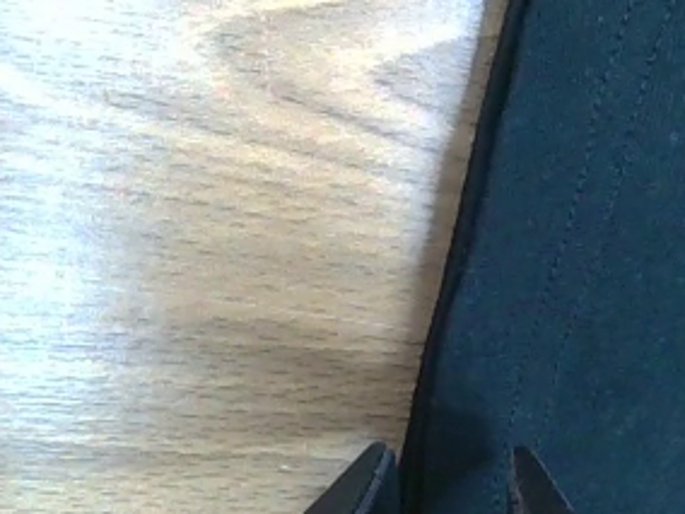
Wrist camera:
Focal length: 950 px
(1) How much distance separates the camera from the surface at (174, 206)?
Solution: ~14.6 centimetres.
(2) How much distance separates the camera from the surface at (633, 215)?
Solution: ~14.9 centimetres.
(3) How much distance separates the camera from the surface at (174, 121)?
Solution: ~14.3 centimetres.
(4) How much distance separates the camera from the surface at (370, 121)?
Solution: ~14.5 centimetres.
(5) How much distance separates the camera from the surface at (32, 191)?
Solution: ~14.4 centimetres.
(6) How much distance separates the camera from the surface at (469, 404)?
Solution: ~15.5 centimetres.
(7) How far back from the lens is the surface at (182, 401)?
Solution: ~15.6 centimetres.
